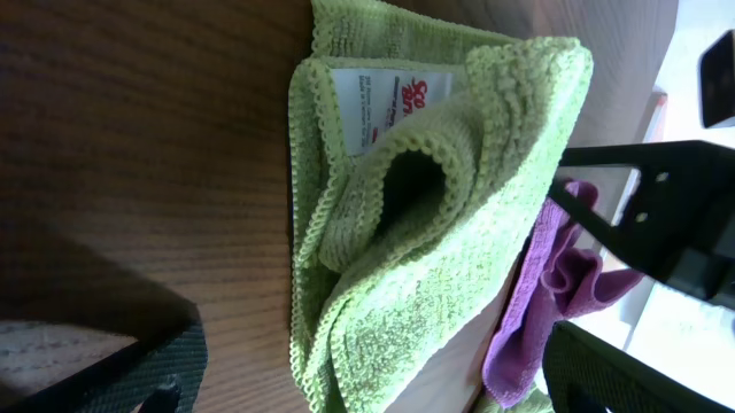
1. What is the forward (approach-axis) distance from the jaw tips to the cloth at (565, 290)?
Something like 0.241 m.
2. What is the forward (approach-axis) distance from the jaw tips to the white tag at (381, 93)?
Something like 0.033 m.
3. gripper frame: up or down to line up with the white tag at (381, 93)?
The gripper should go up.
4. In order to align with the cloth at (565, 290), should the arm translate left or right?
My answer: right.
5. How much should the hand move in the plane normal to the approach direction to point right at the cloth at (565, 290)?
You'd move 0.206 m right and 0.178 m down.
